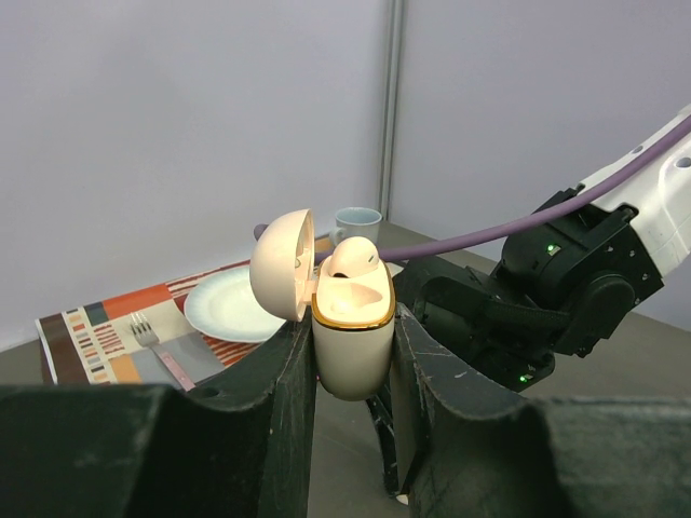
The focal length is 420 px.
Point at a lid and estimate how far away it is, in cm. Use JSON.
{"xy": [282, 263], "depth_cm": 10.3}
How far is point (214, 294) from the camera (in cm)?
63.7
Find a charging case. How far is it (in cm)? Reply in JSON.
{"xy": [353, 310], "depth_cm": 10.8}
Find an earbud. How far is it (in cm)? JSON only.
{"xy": [356, 256], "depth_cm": 12.6}
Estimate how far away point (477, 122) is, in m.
0.85
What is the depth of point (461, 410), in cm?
6.2
